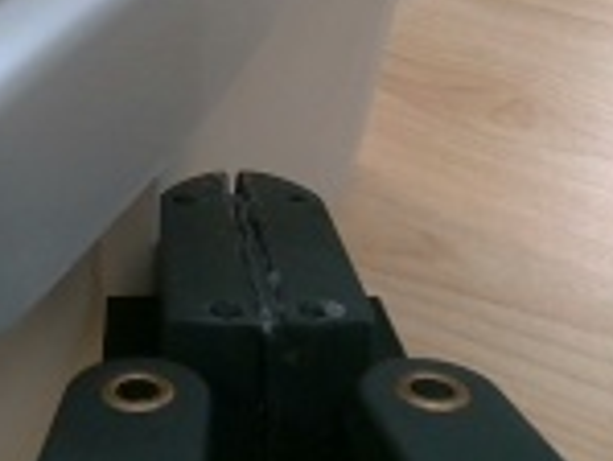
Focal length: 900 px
Q: Determine the distance from pixel (322, 290) to pixel (351, 397). In mm, please. Format: JSON
A: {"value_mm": 12}
Q: Determine whether pixel (322, 290) is positioned farther from the camera than pixel (578, 335). Format: JSON
A: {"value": false}
Q: Now determine: pixel (446, 236) or pixel (549, 413), which is farther from the camera? Format: JSON
A: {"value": "pixel (446, 236)"}
Q: Tell which is farther away: pixel (594, 179) or pixel (351, 397). Format: JSON
A: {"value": "pixel (594, 179)"}
Q: What is the distance between the camera and pixel (438, 216)? In mm, please. Format: JSON
A: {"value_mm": 231}
Q: Give the 3D distance separating pixel (594, 179) and pixel (438, 216). In mm, please. Format: JSON
A: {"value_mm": 44}
